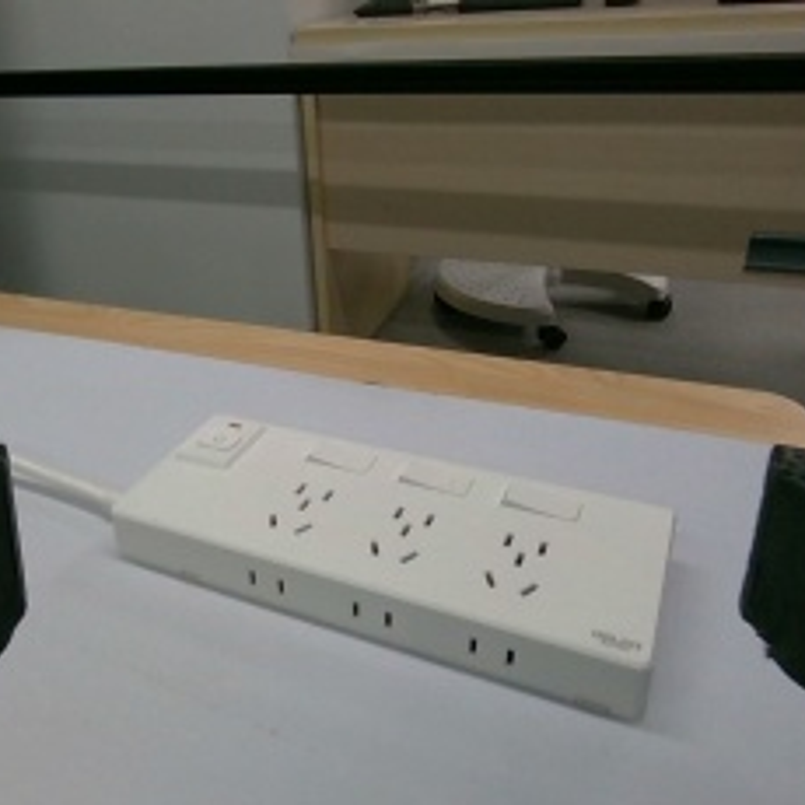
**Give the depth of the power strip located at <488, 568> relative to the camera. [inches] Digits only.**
10.7

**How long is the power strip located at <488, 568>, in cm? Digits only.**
21.1

